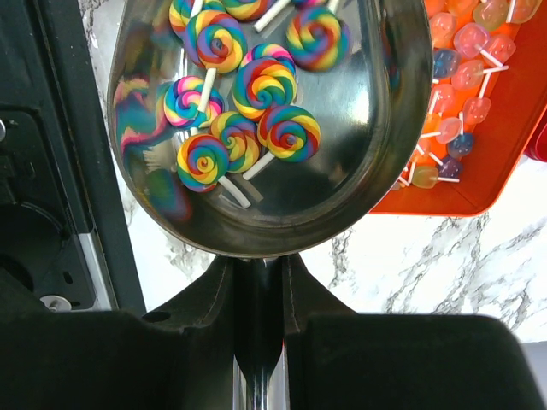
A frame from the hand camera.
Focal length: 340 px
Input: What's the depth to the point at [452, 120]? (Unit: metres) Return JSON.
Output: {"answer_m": 0.273}
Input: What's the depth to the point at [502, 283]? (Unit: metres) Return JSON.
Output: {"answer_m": 0.415}
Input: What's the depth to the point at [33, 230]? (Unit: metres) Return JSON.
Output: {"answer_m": 0.247}
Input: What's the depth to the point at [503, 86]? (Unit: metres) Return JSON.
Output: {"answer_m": 0.257}
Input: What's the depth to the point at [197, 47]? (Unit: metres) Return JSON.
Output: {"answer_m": 0.138}
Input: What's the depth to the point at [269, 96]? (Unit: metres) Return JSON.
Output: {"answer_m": 0.139}
